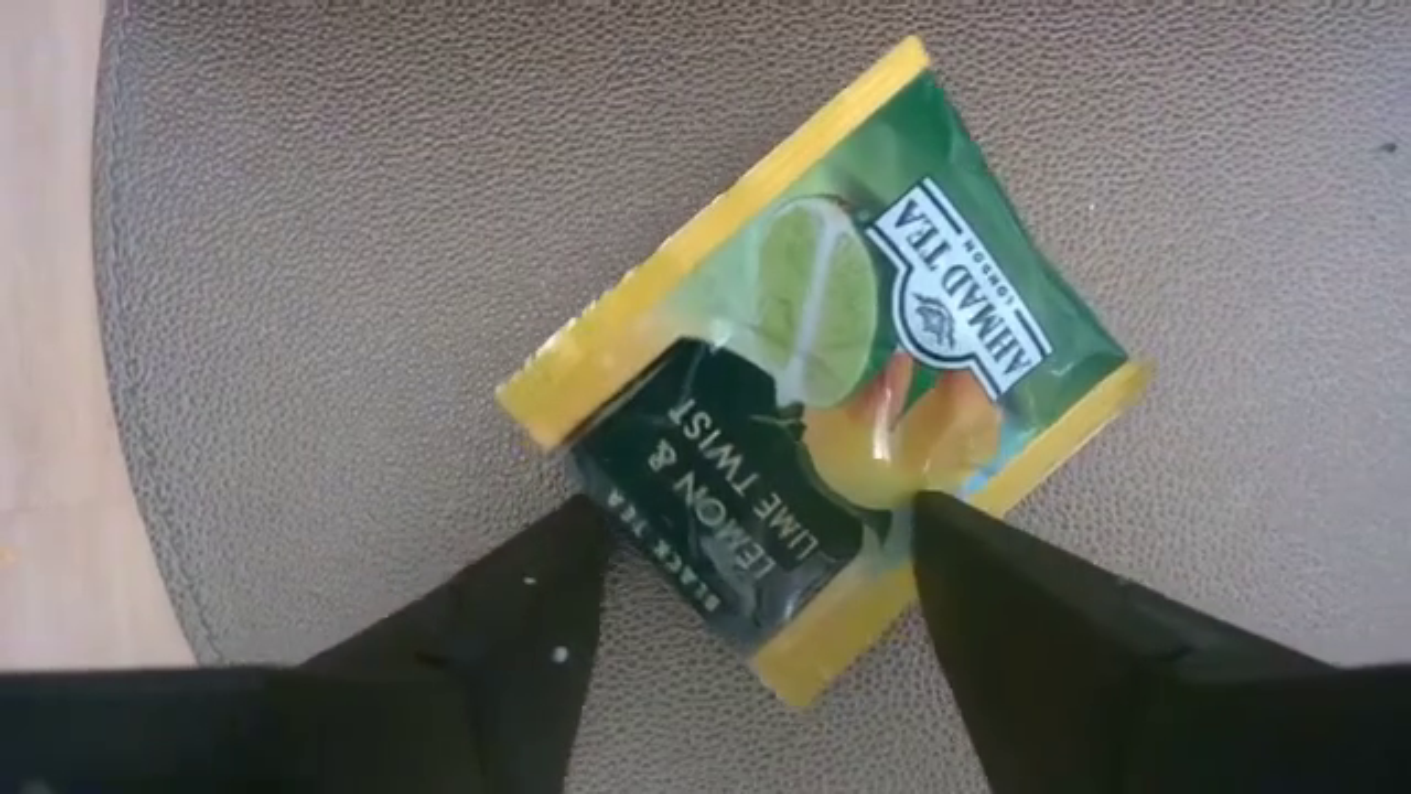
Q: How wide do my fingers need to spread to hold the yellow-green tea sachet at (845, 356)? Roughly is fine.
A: Around 7 centimetres across.
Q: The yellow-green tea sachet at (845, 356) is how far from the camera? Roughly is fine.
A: About 10 centimetres from the camera.
